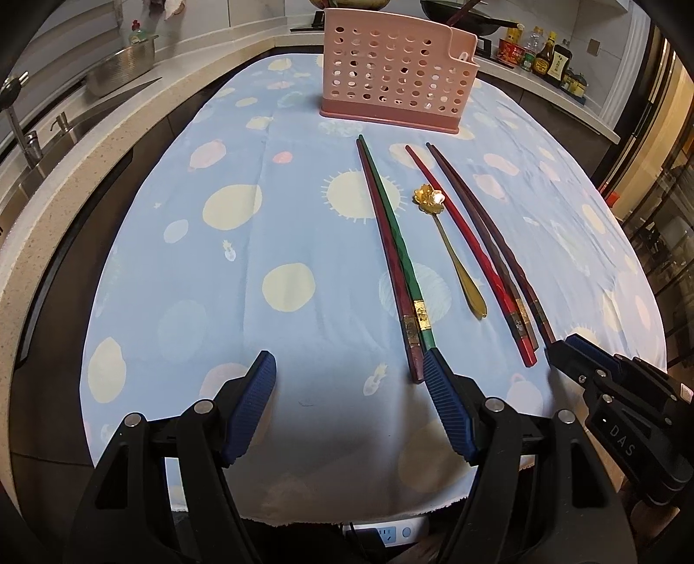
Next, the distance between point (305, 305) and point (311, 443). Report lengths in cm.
I get 8.0 centimeters.
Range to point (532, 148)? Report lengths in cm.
Depth: 31.7 centimeters.
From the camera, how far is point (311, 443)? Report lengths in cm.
11.8 centimeters.
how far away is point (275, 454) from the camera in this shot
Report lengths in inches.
The camera is 4.4 inches from point (275, 454).
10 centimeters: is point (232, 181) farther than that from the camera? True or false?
True.
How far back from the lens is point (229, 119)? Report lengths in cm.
I'd estimate 27.7 centimeters.
